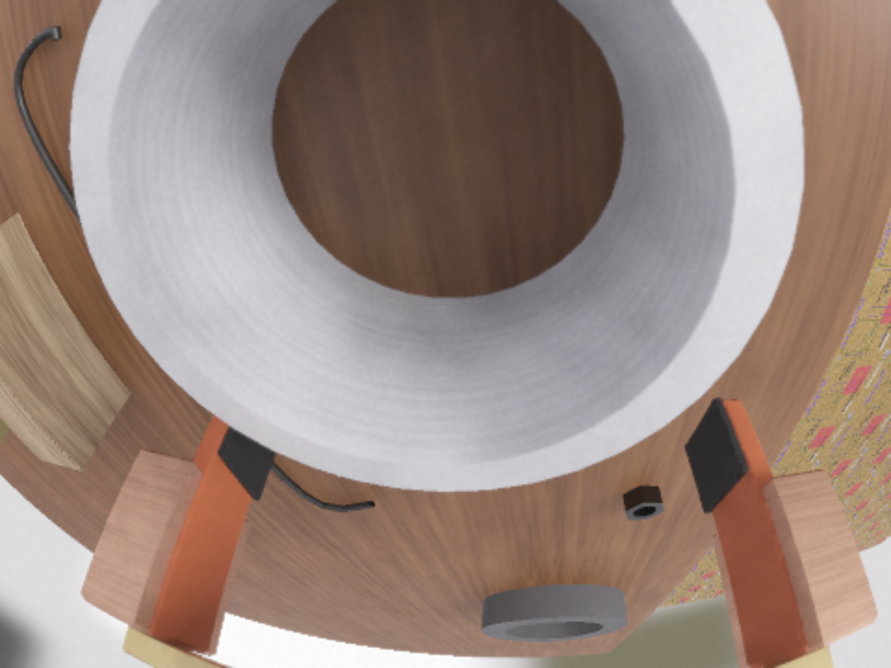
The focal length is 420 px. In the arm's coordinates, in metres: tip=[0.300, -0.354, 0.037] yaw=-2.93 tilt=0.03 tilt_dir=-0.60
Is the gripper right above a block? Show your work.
Block: pixel (45, 347)
Where the gripper would land: (488, 349)
Gap right in the image ≈ -0.169 m
Gap up in the image ≈ 0.006 m
Image right, in the arm's axes = (cos(yaw), sin(yaw)) = (cos(-2.93), sin(-2.93)) = (-0.978, -0.210)
Image up, in the arm's axes = (-sin(yaw), cos(yaw)) = (0.210, -0.978)
Move = gap right · image right + gap up · image up = -0.169 · (-0.978, -0.210) + 0.006 · (0.210, -0.978) = (0.167, 0.030) m
New position = tip + move = (0.300, -0.354) + (0.167, 0.030) = (0.467, -0.324) m
Length of the move = √(0.167² + 0.030²) = 0.170 m
Lined up (within 0.02 m)? 0.170 ≥ 0.02, so no
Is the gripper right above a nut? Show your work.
Nut: pixel (639, 500)
Where the gripper would land: (488, 349)
Gap right in the image ≈ 0.064 m
Gap up in the image ≈ -0.073 m
Image right, in the arm's axes = (cos(yaw), sin(yaw)) = (cos(-2.93), sin(-2.93)) = (-0.978, -0.210)
Image up, in the arm's axes = (-sin(yaw), cos(yaw)) = (0.210, -0.978)
Move = gap right · image right + gap up · image up = 0.064 · (-0.978, -0.210) + (-0.073) · (0.210, -0.978) = (-0.078, 0.058) m
New position = tip + move = (0.300, -0.354) + (-0.078, 0.058) = (0.222, -0.296) m
Length of the move = √((-0.078)² + 0.058²) = 0.097 m
Lined up (within 0.02 m)? 0.097 ≥ 0.02, so no
